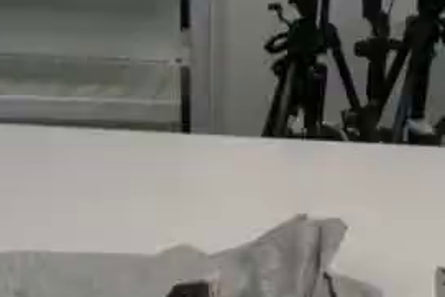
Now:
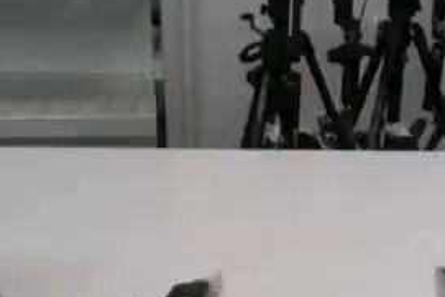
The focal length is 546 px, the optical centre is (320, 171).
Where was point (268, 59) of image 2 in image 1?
[294, 50]
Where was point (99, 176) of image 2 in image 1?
[122, 157]
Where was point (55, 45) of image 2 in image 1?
[83, 29]
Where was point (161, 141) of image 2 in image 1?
[185, 127]
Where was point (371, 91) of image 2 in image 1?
[397, 86]
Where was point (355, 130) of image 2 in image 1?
[379, 126]
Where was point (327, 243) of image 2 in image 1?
[350, 234]
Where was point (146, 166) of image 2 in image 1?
[170, 150]
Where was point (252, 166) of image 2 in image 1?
[275, 154]
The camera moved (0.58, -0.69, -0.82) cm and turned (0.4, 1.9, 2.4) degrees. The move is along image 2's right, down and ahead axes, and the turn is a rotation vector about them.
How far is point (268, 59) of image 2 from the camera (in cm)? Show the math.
Same point in image 1: (294, 50)
Lens distortion: small
Without the rotation = (294, 50) rotated by (-0.4, -1.9, -2.4) degrees = (271, 55)
Disparity in y = 55 − 59 = -4 px, too small to triangulate
Depth by eye ≈ 111.9 cm
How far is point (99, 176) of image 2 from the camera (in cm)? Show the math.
Same point in image 1: (122, 157)
Lens distortion: small
Without the rotation = (122, 157) rotated by (-0.4, -1.9, -2.4) degrees = (101, 169)
Disparity in y = 169 − 176 = -7 px, too small to triangulate
Depth by eye ≈ 60.3 cm
